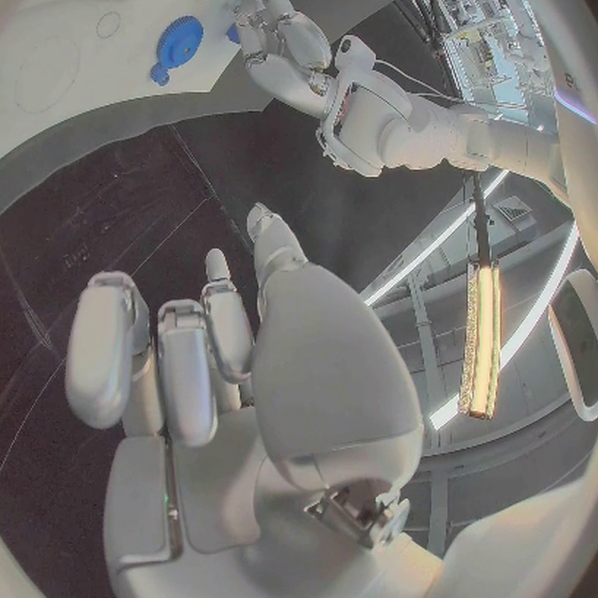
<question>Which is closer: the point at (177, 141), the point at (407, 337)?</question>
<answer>the point at (177, 141)</answer>
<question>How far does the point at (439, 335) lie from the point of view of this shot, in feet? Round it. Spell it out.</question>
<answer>eight feet</answer>
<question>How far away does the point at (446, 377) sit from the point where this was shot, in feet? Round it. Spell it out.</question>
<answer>seven feet</answer>
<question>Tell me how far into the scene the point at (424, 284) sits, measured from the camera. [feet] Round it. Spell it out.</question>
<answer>ten feet</answer>
